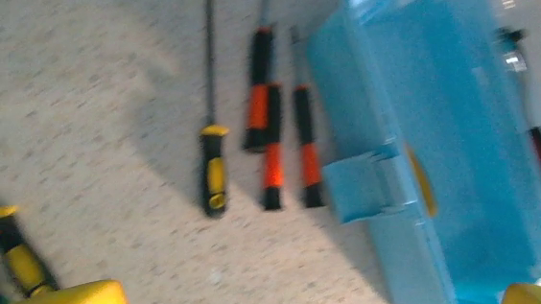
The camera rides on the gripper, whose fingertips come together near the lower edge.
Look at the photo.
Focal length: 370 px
The long-shafted screwdriver at <263, 37> sideways from the fingers: how far? left 3.8 centimeters
How much approach distance remains between the fingertips and the long-shafted screwdriver at <263, 37>? 22.1 centimeters
Which way, up or down in its own camera frame, should the end effector shift to point directly at the long-shafted screwdriver at <263, 37>? up
